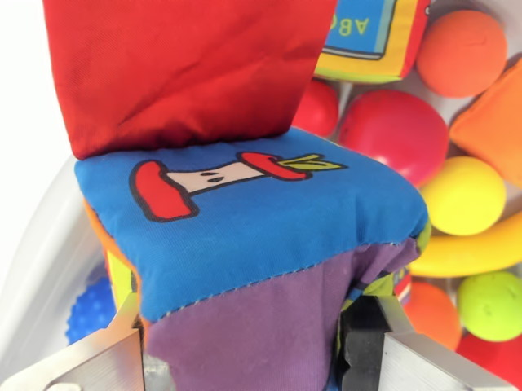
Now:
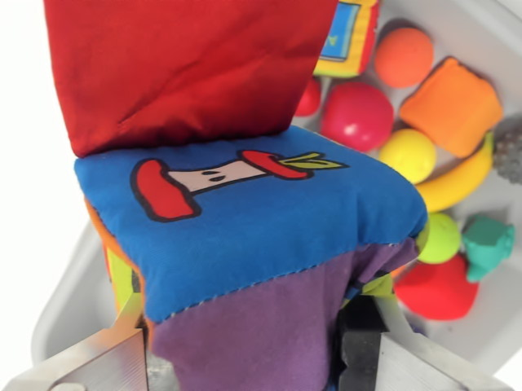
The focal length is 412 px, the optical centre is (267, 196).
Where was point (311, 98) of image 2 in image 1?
[326, 113]
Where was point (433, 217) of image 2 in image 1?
[496, 278]
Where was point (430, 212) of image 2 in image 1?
[490, 269]
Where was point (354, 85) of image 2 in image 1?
[389, 93]
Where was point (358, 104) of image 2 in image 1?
[397, 122]
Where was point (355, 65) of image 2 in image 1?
[395, 63]
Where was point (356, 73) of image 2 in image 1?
[397, 75]
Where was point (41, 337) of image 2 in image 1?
out of view
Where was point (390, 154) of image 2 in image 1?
[442, 192]
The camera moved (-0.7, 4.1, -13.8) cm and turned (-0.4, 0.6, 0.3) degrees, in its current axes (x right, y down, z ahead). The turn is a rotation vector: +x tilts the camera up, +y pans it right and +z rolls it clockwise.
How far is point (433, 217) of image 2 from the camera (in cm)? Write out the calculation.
Match in image 1: (496, 278)
Lens distortion: small
Without the rotation = (496, 278) rotated by (0.4, -0.6, -0.3) degrees = (490, 273)
Shift in x = 490 - 433 = 57 px
Pixels from centre = 490 - 267 = 223 px
Depth = (focal length * move right - pixels from centre * move ahead) / shift = (412 * (-0.7) - 223 * (-13.8)) / 57 = (-288.4 - (-3077.4)) / 57 = 2789 / 57 = 48.9 cm
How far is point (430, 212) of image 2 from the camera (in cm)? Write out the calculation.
Match in image 1: (490, 269)
Lens distortion: small
Without the rotation = (490, 269) rotated by (0.4, -0.6, -0.3) degrees = (485, 264)
Shift in x = 485 - 430 = 55 px
Pixels from centre = 485 - 267 = 218 px
Depth = (focal length * move right - pixels from centre * move ahead) / shift = (412 * (-0.7) - 218 * (-13.8)) / 55 = (-288.4 - (-3008.4)) / 55 = 2720 / 55 = 49.5 cm
